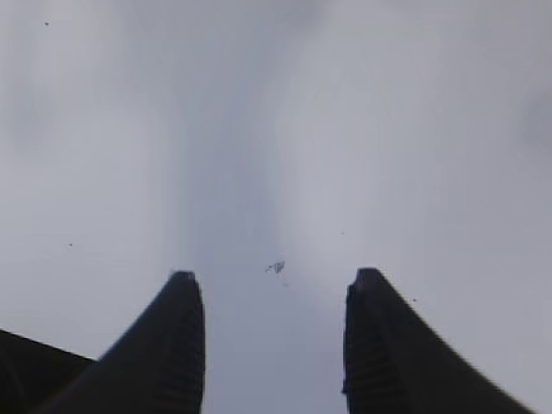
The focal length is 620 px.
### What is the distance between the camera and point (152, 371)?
about 84 mm

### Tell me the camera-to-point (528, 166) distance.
about 278 mm

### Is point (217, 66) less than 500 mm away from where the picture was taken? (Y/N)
Y

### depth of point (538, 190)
about 281 mm

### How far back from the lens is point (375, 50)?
about 264 mm

